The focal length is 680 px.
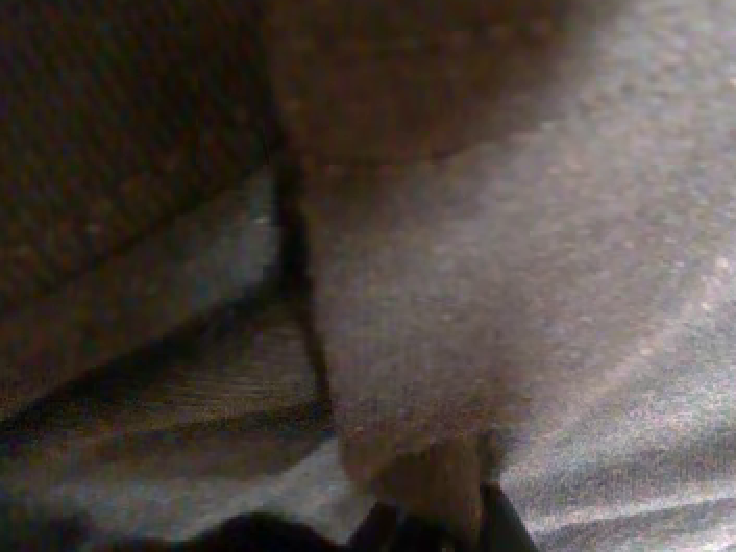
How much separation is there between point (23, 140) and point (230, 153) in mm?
19

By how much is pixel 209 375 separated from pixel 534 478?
63 mm

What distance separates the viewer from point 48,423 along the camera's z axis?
0.305 feet

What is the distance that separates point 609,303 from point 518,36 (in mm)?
41

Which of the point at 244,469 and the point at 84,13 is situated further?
the point at 244,469

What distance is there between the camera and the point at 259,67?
0.223 ft

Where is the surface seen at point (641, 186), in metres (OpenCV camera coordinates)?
(0.033, -0.011, 0.079)

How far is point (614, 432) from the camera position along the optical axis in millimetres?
115

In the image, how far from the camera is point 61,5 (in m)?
0.065

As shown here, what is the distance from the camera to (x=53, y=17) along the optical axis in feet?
0.214

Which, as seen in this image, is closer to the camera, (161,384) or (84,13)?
(84,13)

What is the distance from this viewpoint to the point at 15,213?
2.95 inches

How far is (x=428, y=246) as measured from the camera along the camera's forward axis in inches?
3.21

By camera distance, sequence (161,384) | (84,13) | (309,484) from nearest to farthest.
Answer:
(84,13) → (161,384) → (309,484)

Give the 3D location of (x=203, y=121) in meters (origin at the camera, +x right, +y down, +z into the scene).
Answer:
(-0.016, -0.015, 0.071)

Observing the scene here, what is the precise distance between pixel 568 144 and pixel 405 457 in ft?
0.178

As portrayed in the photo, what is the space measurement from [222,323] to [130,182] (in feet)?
0.069

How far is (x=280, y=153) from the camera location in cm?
7.3

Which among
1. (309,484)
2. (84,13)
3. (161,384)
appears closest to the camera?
(84,13)

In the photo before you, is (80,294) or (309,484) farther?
(309,484)

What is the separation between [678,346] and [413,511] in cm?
5.0

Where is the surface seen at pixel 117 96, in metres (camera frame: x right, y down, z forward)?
(-0.024, -0.017, 0.069)

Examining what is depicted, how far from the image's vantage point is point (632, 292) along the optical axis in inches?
3.52
